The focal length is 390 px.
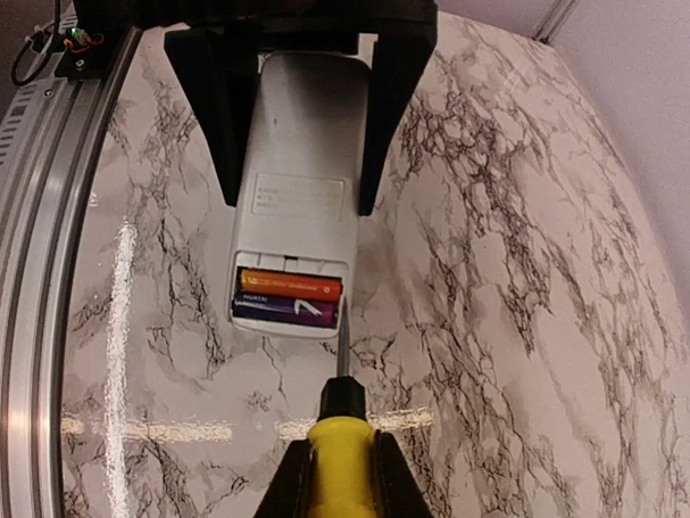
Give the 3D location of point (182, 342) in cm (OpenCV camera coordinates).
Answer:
(-11.5, 5.9, 25.8)

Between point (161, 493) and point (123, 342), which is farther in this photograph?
point (123, 342)

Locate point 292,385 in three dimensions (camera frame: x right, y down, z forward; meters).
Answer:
(-0.037, 0.089, 0.266)

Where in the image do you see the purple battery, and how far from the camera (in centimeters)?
(284,311), 16.4 centimeters

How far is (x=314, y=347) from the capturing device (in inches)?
11.09

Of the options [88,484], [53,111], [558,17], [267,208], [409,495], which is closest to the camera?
[409,495]

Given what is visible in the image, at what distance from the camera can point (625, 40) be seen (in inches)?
19.18

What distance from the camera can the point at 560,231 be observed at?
15.71 inches

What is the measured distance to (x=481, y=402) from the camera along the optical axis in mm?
295

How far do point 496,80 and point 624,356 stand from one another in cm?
40.2

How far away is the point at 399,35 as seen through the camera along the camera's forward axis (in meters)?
0.116

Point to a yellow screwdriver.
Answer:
(341,457)

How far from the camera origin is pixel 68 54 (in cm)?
32.5

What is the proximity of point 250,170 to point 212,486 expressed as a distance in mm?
206

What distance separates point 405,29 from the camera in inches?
4.52

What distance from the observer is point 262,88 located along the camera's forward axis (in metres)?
0.163

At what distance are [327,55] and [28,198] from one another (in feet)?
0.962

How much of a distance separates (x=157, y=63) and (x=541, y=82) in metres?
0.558

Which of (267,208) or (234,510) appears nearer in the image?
(267,208)
